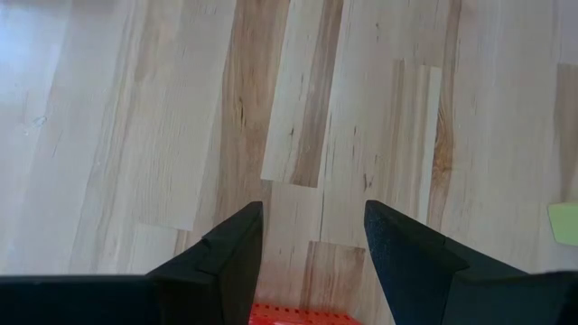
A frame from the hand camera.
Q: distance gripper fingertips→the yellow-green block near (563, 211), in cm? Format: JSON
A: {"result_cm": 22.1}
